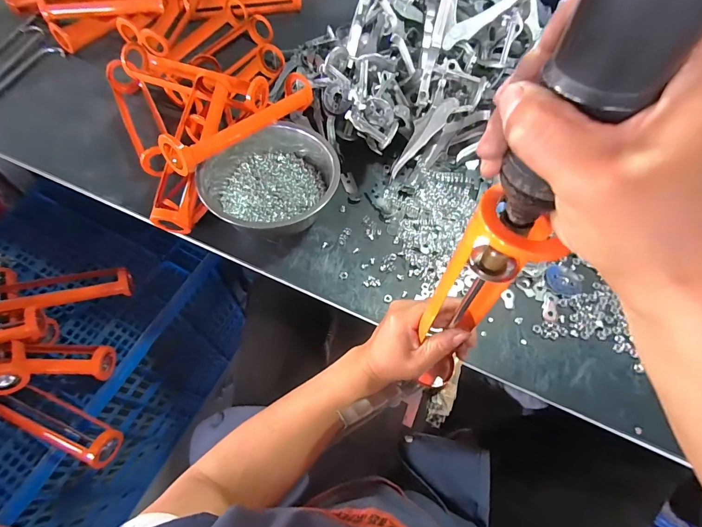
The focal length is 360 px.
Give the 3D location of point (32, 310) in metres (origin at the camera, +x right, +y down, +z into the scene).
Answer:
(-0.489, 0.072, 0.522)

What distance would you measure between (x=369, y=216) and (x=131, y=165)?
391 millimetres

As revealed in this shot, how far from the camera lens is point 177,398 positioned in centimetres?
80.4

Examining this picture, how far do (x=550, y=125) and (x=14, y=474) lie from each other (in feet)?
2.566

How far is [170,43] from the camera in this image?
0.681 meters

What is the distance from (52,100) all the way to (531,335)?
88.5cm

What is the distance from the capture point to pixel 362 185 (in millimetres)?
565

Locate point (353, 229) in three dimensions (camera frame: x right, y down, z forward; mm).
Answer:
(3, -49, 519)

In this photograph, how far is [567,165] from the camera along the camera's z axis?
12.9 cm

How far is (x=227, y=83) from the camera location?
0.536m

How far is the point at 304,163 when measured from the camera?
541 mm

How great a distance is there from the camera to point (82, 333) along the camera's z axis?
0.619 metres

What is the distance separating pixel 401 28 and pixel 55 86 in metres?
0.646

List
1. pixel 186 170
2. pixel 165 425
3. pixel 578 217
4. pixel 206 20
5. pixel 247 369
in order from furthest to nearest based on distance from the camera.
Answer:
pixel 165 425
pixel 206 20
pixel 247 369
pixel 186 170
pixel 578 217

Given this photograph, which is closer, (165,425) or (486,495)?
(486,495)

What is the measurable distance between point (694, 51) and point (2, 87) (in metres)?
0.930

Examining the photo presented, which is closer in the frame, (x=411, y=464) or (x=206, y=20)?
(x=411, y=464)

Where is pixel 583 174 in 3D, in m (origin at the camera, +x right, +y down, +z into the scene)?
(0.079, -0.030, 0.127)

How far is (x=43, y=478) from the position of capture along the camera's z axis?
19.77 inches

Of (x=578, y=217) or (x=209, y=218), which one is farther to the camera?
(x=209, y=218)

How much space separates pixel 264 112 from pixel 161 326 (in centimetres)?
41.0

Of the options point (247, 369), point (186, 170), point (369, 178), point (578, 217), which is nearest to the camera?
point (578, 217)

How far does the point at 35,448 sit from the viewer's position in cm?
52.9
